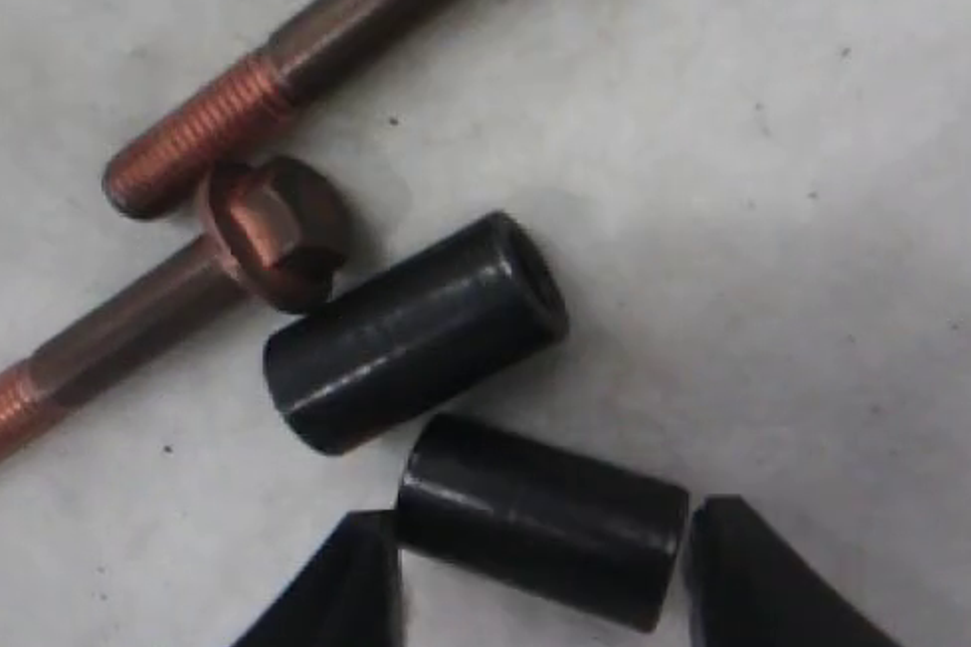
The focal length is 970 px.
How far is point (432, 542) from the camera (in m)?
0.120
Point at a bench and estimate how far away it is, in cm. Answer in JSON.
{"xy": [932, 140], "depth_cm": 11.7}
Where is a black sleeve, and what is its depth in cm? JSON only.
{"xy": [538, 520], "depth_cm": 11.8}
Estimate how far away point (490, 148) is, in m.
0.122
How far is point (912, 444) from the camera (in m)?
0.126
